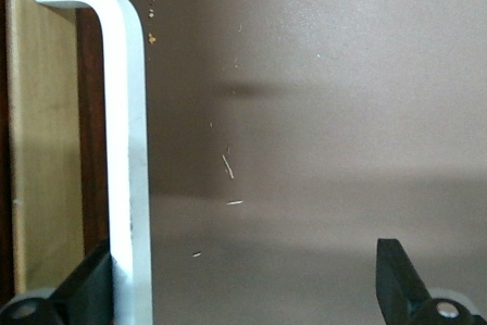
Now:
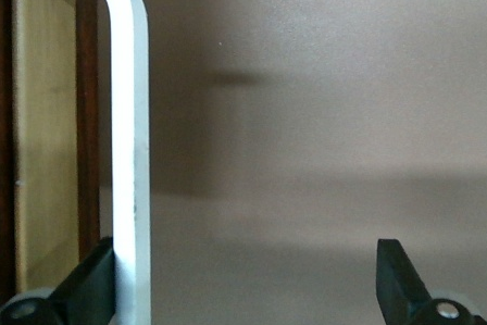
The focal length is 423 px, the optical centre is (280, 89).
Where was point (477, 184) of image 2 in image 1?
out of view
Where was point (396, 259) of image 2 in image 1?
on the gripper
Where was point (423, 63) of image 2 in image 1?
out of view
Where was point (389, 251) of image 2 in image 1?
on the gripper
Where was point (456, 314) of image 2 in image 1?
on the gripper
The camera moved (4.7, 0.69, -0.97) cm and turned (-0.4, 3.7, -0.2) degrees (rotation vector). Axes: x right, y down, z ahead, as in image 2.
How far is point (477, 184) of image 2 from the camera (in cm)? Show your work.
In image 1: out of view, so can't triangulate
Depth by eye: about 25.4 cm
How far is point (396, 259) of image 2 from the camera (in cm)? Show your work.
In image 1: it moves with the camera, so can't triangulate
Depth by eye: about 13.0 cm
